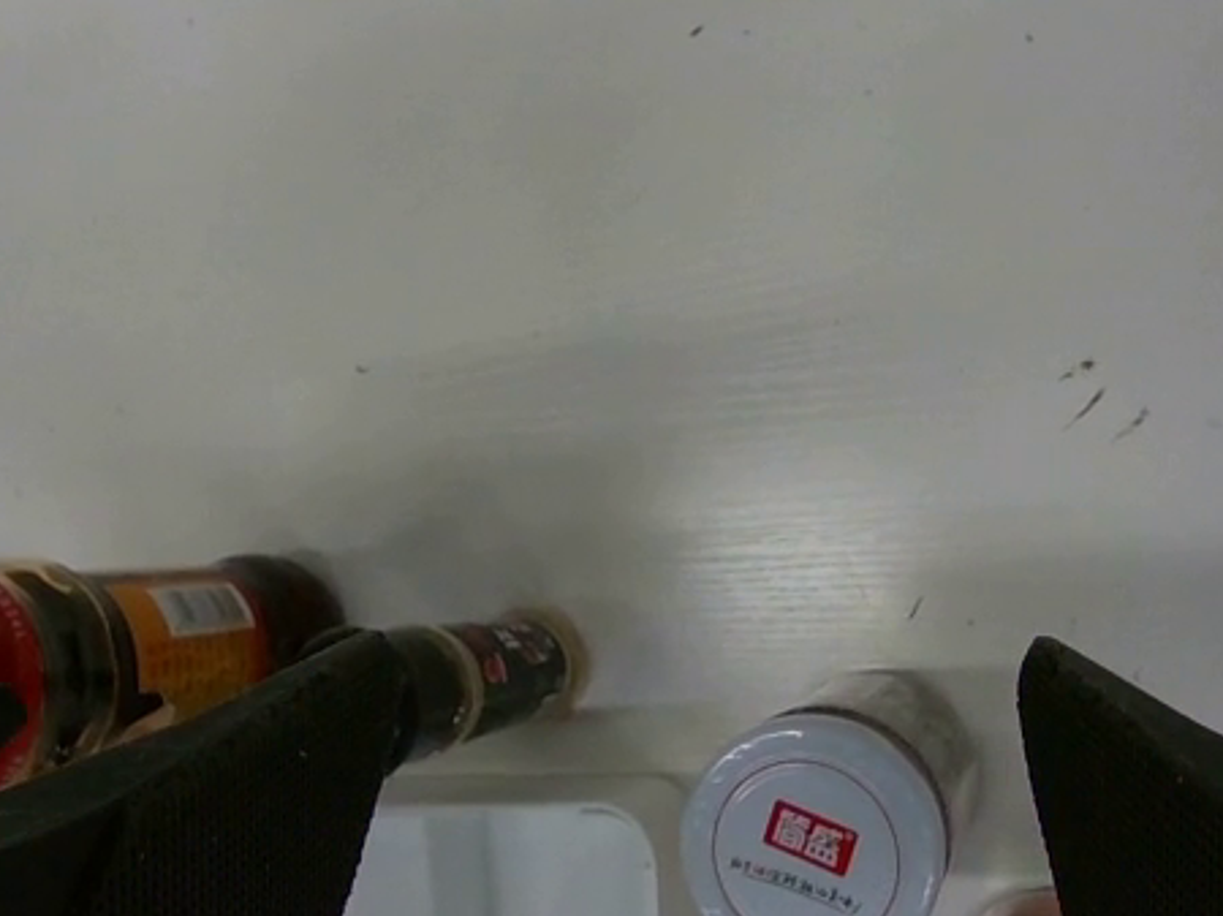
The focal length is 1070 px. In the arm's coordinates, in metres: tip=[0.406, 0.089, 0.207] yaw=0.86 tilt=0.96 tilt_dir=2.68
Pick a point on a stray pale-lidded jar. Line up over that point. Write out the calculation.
Stray pale-lidded jar: at (816, 830)
Going straight down, the gripper lands at: (933, 613)
Error right in the image ≈ -0.011 m
Error up in the image ≈ -0.047 m
Image right, in the arm's axes = (cos(yaw), sin(yaw)) = (cos(0.86), sin(0.86)) = (0.652, 0.758)
Image up, in the arm's axes = (-sin(yaw), cos(yaw)) = (-0.758, 0.652)
Move = error right * image right + error up * image up = -0.011 * (0.652, 0.758) + (-0.047) * (-0.758, 0.652) = (0.028, -0.039) m
New position = tip + move = (0.406, 0.089) + (0.028, -0.039) = (0.434, 0.050) m
Length of the move = sqrt(0.028^2 + (-0.039)^2) = 0.048 m
Lined up already (within 0.02 m)? 0.048 >= 0.02, so no
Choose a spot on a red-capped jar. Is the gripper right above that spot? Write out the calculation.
Red-capped jar: at (110, 653)
Going straight down, the gripper lands at: (933, 613)
Error right in the image ≈ -0.212 m
Error up in the image ≈ -0.013 m
Image right, in the arm's axes = (cos(yaw), sin(yaw)) = (cos(0.86), sin(0.86)) = (0.652, 0.758)
Image up, in the arm's axes = (-sin(yaw), cos(yaw)) = (-0.758, 0.652)
Move = error right * image right + error up * image up = -0.212 * (0.652, 0.758) + (-0.013) * (-0.758, 0.652) = (-0.128, -0.169) m
New position = tip + move = (0.406, 0.089) + (-0.128, -0.169) = (0.278, -0.080) m
Length of the move = sqrt((-0.128)^2 + (-0.169)^2) = 0.212 m
Lined up (within 0.02 m)? 0.212 >= 0.02, so no
